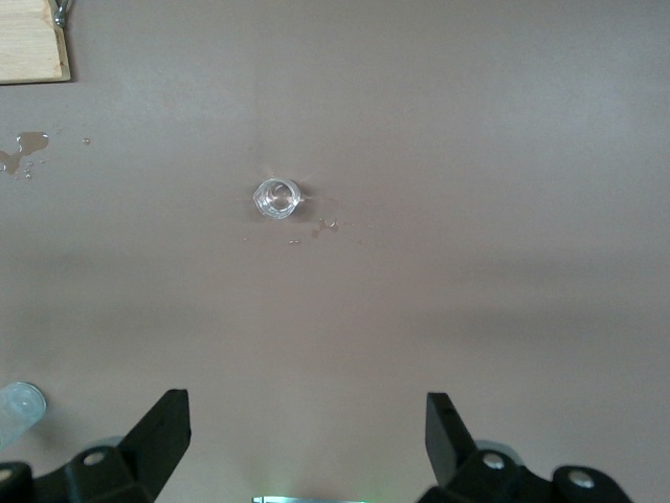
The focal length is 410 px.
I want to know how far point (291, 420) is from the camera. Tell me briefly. From the viewpoint of this photo, point (291, 420) is 24.4 inches away.
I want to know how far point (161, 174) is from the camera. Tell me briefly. From the viewpoint of this photo, point (161, 174) is 21.3 inches away.
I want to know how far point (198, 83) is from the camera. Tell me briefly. From the viewpoint of this photo, point (198, 83) is 20.2 inches away.
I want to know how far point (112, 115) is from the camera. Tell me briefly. From the viewpoint of this photo, point (112, 115) is 20.7 inches away.
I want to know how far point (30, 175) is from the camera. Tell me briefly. From the viewpoint of this photo, point (30, 175) is 21.6 inches away.
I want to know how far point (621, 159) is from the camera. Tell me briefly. From the viewpoint of this photo, point (621, 159) is 20.1 inches away.
